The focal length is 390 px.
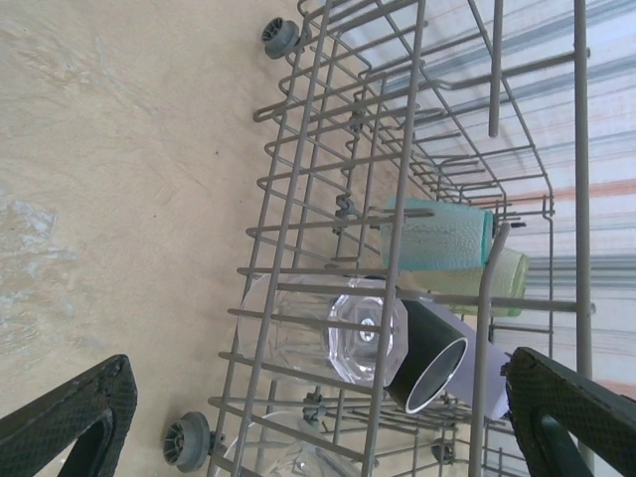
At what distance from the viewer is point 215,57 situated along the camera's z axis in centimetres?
31.5

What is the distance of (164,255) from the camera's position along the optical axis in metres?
0.270

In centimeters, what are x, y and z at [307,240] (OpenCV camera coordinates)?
(-0.6, 0.5, 38.8)

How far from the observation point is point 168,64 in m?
0.281

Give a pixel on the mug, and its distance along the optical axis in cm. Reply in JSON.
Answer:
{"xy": [431, 358], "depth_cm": 29.4}

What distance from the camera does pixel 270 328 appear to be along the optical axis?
0.792ft

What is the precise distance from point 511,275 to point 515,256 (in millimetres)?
23

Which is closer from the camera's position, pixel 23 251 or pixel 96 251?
pixel 23 251

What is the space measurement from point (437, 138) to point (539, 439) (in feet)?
1.979

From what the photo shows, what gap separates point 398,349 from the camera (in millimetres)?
239

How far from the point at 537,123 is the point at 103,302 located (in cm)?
60.5

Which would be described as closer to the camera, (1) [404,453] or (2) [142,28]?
(2) [142,28]

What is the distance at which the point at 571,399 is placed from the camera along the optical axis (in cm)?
7.1

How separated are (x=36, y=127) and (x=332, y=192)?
0.888 feet

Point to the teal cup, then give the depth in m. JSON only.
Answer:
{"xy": [437, 236], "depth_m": 0.363}

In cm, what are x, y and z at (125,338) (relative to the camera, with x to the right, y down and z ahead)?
(-12.0, 6.5, 24.5)

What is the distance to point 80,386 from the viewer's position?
7.6 cm

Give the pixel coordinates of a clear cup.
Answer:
(328,333)

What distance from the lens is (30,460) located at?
0.206 ft

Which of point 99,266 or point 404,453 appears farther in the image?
point 404,453
